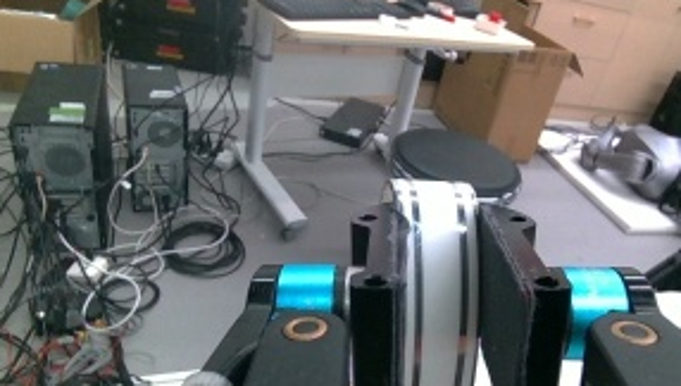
Q1. Depth check: which is nearer the camera, the spot at pixel 172,129 or the spot at pixel 446,322?
A1. spot at pixel 446,322

Q2. Determine whether the spot at pixel 108,332 is positioned farther from the camera than the spot at pixel 477,308. True or false?
A2. True.

Q3. depth of the spot at pixel 146,53 relative to the spot at pixel 225,313, how much more
I need it in metres.
A3. 1.18

Q4. What distance is there between the spot at pixel 627,241 and the spot at pixel 446,322? I need it in metres.
A4. 2.08

Q5. what depth is the spot at pixel 627,241 at
I need it in metres.
A5. 1.87

Q6. Please determine how far apart the spot at pixel 146,53 and the spot at pixel 225,313 are. I need it in metres.
A6. 1.61

